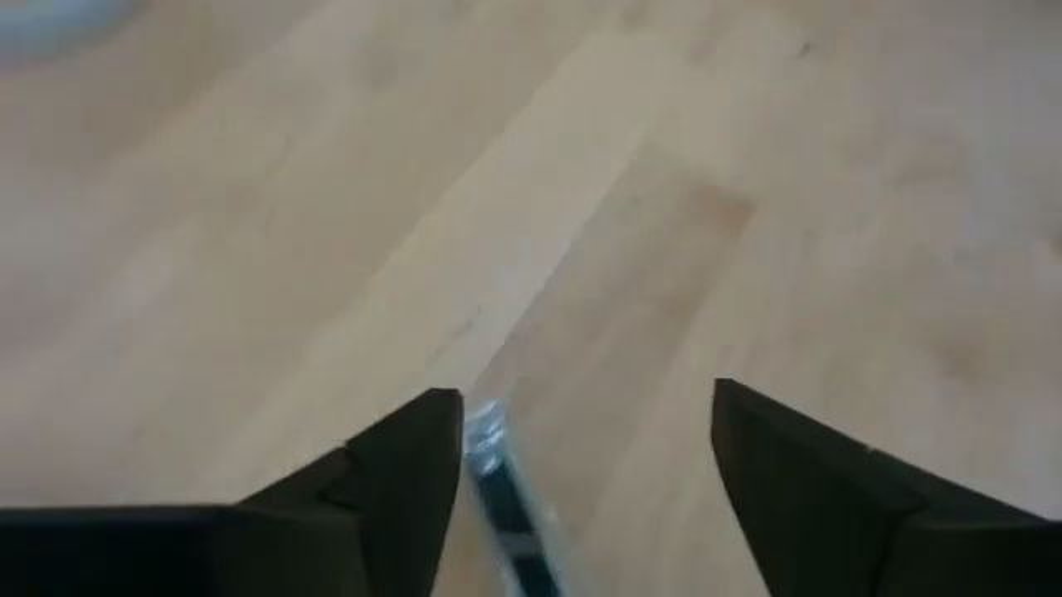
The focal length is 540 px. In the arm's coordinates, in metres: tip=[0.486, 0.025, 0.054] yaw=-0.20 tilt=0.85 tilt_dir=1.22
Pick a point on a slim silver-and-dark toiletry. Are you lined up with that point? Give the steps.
Slim silver-and-dark toiletry: pixel (500, 488)
Where the gripper would land if lowered vertically: (539, 458)
Offset right in the picture ≈ -0.012 m
Offset up in the picture ≈ -0.008 m
Picture right, in the arm's axes = (cos(yaw), sin(yaw)) = (cos(-0.20), sin(-0.20)) = (0.980, -0.199)
Picture up, in the arm's axes = (-sin(yaw), cos(yaw)) = (0.199, 0.980)
Move = offset right × picture right + offset up × picture up = -0.012 × (0.980, -0.199) + (-0.008) × (0.199, 0.980) = (-0.013, -0.005) m
Target = tip + move = (0.486, 0.025) + (-0.013, -0.005) = (0.473, 0.020) m
Length of the move = √((-0.013)² + (-0.005)²) = 0.014 m
Lined up (within 0.02 m)? 0.014 < 0.02, so yes
